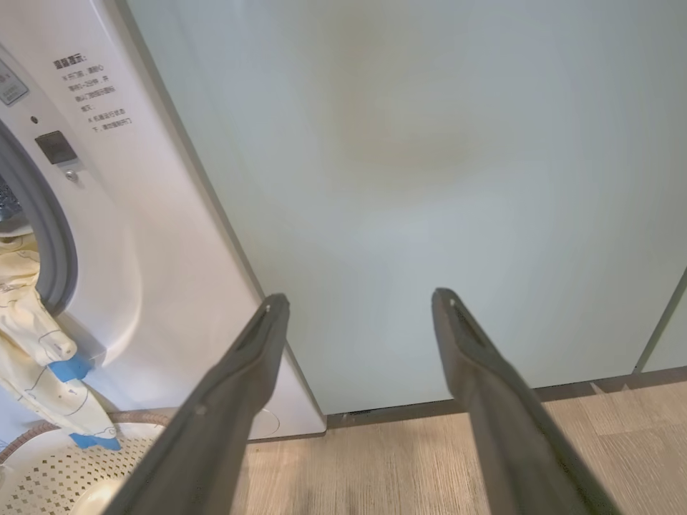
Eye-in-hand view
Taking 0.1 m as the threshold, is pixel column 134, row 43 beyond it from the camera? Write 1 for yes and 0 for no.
1
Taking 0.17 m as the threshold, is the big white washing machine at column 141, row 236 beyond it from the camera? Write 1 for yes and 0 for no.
1
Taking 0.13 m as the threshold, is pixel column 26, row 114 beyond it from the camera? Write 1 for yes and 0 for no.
1
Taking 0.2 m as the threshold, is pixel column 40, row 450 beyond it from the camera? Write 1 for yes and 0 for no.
1
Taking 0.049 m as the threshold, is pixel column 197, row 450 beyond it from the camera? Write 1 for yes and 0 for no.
1
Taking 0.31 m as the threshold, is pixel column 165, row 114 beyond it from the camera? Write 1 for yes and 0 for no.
0
